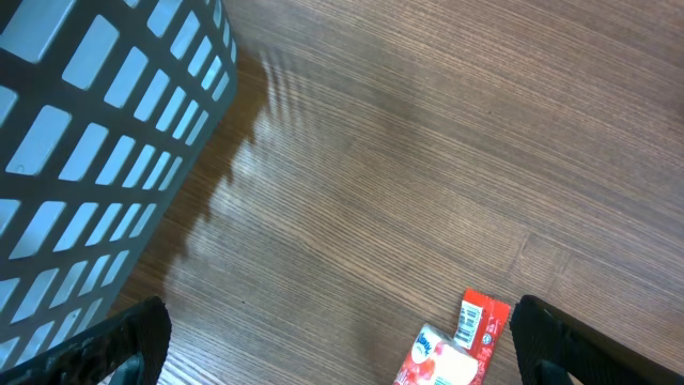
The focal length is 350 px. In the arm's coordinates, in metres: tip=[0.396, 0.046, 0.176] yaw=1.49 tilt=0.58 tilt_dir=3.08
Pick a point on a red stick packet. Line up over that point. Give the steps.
Red stick packet: at (485, 311)
Spot straight below the gripper: (343, 264)
Error right in the image ≈ 0.112 m
Error up in the image ≈ -0.034 m
Image right, in the arm's axes = (cos(yaw), sin(yaw)) = (cos(1.49), sin(1.49)) = (0.081, 0.997)
Image up, in the arm's axes = (-sin(yaw), cos(yaw)) = (-0.997, 0.081)
Move = error right × image right + error up × image up = 0.112 × (0.081, 0.997) + (-0.034) × (-0.997, 0.081) = (0.043, 0.109) m
Target = tip + move = (0.396, 0.046) + (0.043, 0.109) = (0.439, 0.155) m
Distance to move = √(0.043² + 0.109²) = 0.117 m
Lined up already (within 0.02 m)? 0.117 ≥ 0.02, so no
